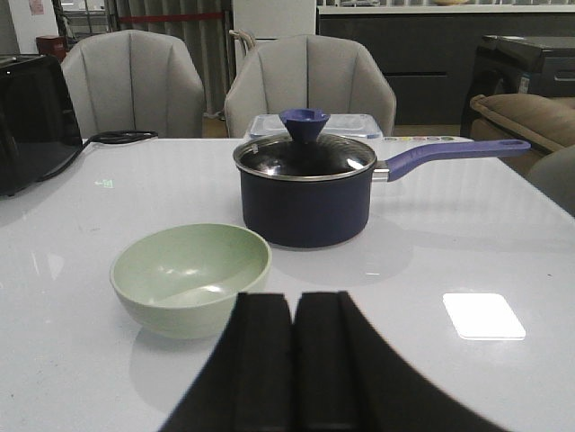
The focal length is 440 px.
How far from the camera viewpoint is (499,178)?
2.299 ft

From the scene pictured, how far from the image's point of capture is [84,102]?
1.457 metres

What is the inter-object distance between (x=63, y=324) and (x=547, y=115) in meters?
1.384

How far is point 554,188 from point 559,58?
117.6 cm

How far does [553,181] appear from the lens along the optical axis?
687mm

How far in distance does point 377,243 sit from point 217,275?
0.631ft

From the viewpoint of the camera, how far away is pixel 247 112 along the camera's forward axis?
49.63 inches

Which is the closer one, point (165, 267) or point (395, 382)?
point (395, 382)

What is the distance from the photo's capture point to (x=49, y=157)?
71.3 cm

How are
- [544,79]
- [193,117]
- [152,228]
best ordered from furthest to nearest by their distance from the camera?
[544,79], [193,117], [152,228]

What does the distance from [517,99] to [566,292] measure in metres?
1.216

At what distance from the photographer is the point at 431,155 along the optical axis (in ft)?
1.730

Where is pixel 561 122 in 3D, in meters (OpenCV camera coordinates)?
(0.781, -0.233, 1.261)

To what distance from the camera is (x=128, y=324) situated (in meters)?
0.400

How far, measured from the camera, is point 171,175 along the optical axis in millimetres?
724

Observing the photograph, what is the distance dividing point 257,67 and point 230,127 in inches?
7.86

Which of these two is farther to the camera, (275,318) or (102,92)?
(102,92)

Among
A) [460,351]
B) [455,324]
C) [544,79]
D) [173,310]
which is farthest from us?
[544,79]

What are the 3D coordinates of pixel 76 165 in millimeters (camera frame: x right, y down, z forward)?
(-361, -70, 774)

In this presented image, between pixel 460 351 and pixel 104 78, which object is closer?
pixel 460 351

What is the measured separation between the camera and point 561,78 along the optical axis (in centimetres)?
160.7

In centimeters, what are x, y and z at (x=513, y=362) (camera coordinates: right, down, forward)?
(18.1, 12.3, 35.2)

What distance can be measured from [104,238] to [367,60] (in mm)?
970
